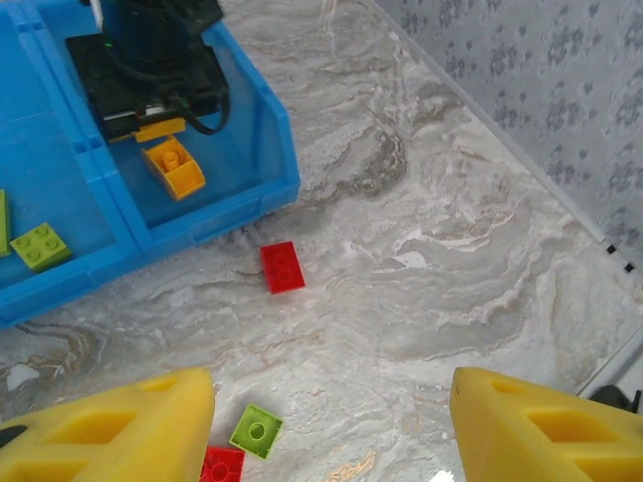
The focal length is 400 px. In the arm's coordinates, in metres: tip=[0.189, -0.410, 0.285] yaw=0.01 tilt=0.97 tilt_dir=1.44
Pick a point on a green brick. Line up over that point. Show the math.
Green brick: pixel (256, 430)
Going straight down, the gripper lands at: (266, 438)
Offset right in the image ≈ -0.009 m
Offset up in the image ≈ 0.006 m
Image right, in the arm's axes = (cos(yaw), sin(yaw)) = (cos(0.01), sin(0.01)) = (1.000, 0.010)
Image up, in the arm's axes = (-sin(yaw), cos(yaw)) = (-0.010, 1.000)
Move = offset right * image right + offset up * image up = -0.009 * (1.000, 0.010) + 0.006 * (-0.010, 1.000) = (-0.009, 0.006) m
Target = tip + move = (0.189, -0.410) + (-0.009, 0.006) = (0.180, -0.404) m
Length of the move = sqrt((-0.009)^2 + 0.006^2) = 0.011 m
Lined up before moving (within 0.02 m)? 0.011 < 0.02, so yes
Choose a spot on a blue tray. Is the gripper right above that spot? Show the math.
Blue tray: pixel (251, 191)
Going straight down, the gripper lands at: (266, 438)
Offset right in the image ≈ -0.032 m
Offset up in the image ≈ 0.199 m
Image right, in the arm's axes = (cos(yaw), sin(yaw)) = (cos(0.01), sin(0.01)) = (1.000, 0.010)
Image up, in the arm's axes = (-sin(yaw), cos(yaw)) = (-0.010, 1.000)
Move = offset right * image right + offset up * image up = -0.032 * (1.000, 0.010) + 0.199 * (-0.010, 1.000) = (-0.034, 0.199) m
Target = tip + move = (0.189, -0.410) + (-0.034, 0.199) = (0.155, -0.211) m
Length of the move = sqrt((-0.034)^2 + 0.199^2) = 0.202 m
Lined up (within 0.02 m)? 0.202 >= 0.02, so no
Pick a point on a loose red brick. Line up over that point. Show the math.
Loose red brick: pixel (282, 267)
Going straight down, the gripper lands at: (266, 438)
Offset right in the image ≈ 0.002 m
Offset up in the image ≈ 0.144 m
Image right, in the arm's axes = (cos(yaw), sin(yaw)) = (cos(0.01), sin(0.01)) = (1.000, 0.010)
Image up, in the arm's axes = (-sin(yaw), cos(yaw)) = (-0.010, 1.000)
Move = offset right * image right + offset up * image up = 0.002 * (1.000, 0.010) + 0.144 * (-0.010, 1.000) = (0.001, 0.144) m
Target = tip + move = (0.189, -0.410) + (0.001, 0.144) = (0.190, -0.266) m
Length of the move = sqrt(0.001^2 + 0.144^2) = 0.144 m
Lined up before moving (within 0.02 m)? 0.144 >= 0.02, so no
